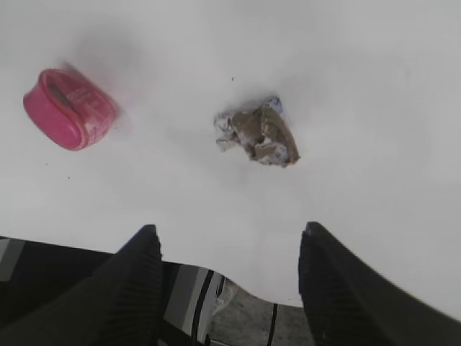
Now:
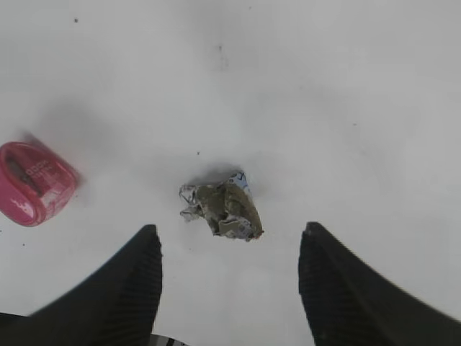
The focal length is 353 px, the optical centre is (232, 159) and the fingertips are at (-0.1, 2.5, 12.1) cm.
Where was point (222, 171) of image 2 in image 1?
[258, 97]
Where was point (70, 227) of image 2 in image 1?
[111, 159]
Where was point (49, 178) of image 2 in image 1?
[89, 107]
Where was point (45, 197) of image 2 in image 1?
[87, 124]
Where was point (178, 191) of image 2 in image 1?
[213, 120]
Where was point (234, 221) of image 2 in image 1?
[270, 145]
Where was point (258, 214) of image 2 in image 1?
[294, 140]
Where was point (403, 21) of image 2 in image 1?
out of view
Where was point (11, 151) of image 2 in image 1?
[51, 77]
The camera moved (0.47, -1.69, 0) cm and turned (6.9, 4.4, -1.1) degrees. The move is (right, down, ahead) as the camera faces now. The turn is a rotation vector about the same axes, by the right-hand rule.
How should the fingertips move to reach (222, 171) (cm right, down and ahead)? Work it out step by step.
In image 1: (258, 97)
Lens distortion: small
Corrected for the turn = (258, 97) rotated by (-6.9, -4.4, 1.1) degrees = (231, 140)
Shift in y = 140 − 171 = -31 px
Pixels from centre = 140 − 159 = -19 px
Depth = (focal length × move down − pixels from centre × move ahead) ÷ shift = (353 × (-1.69) − (-19) × 0) ÷ (-31) = (-596.57 − 0) ÷ (-31) = -596.57 ÷ (-31) = 19.2 cm
Right of the camera = (x − centre x) × depth ÷ focal length = (222 − 232) × 19.2 ÷ 353 = -0.5 cm
Down from the camera = (y − centre y) × depth ÷ focal length = (171 − 159) × 19.2 ÷ 353 = 0.7 cm
From the fingertips = (right, down, depth) − fingertips = (-0.5, 0.7, 19.2) − (-0.1, 2.5, 12.1) = (-0.4, -1.8, 7.1) cm
Between the fingers? no
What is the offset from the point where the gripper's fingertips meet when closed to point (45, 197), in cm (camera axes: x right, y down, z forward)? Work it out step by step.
In image 1: (87, 124)
Lens distortion: small
Corrected for the turn = (87, 124) rotated by (-6.9, -4.4, 1.1) degrees = (55, 163)
Shift in y = 163 − 197 = -34 px
Pixels from centre = 163 − 159 = 4 px
Depth = (focal length × move down − pixels from centre × move ahead) ÷ shift = (353 × (-1.69) − 4 × 0) ÷ (-34) = (-596.57 − 0) ÷ (-34) = -596.57 ÷ (-34) = 17.5 cm
Right of the camera = (x − centre x) × depth ÷ focal length = (45 − 232) × 17.5 ÷ 353 = -9.3 cm
Down from the camera = (y − centre y) × depth ÷ focal length = (197 − 159) × 17.5 ÷ 353 = 1.9 cm
From the fingertips = (right, down, depth) − fingertips = (-9.3, 1.9, 17.5) − (-0.1, 2.5, 12.1) = (-9.2, -0.6, 5.4) cm
Between the fingers? no
